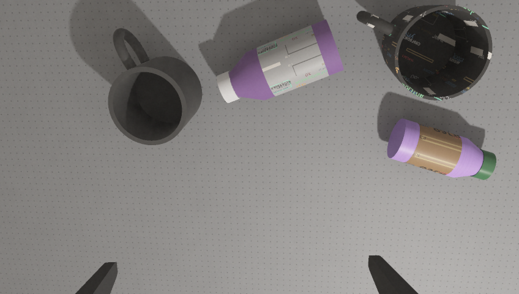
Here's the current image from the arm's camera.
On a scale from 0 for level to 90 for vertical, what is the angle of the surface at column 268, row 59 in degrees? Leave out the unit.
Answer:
32
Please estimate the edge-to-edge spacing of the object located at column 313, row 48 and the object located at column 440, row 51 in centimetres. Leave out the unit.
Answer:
2.5
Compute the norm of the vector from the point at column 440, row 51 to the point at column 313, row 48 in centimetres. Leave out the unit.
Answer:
13.6
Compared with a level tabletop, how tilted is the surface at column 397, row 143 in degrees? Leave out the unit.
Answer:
90
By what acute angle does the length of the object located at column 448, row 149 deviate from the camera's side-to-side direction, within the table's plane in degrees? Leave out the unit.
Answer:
16
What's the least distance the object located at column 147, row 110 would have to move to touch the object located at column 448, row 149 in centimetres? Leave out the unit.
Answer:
20.9
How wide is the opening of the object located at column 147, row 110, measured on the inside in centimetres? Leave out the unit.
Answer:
6.8
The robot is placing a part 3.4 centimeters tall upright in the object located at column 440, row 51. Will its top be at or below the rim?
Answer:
yes
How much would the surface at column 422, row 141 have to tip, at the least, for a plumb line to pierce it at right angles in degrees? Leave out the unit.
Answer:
28
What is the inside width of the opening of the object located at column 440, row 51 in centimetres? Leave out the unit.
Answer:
7.3
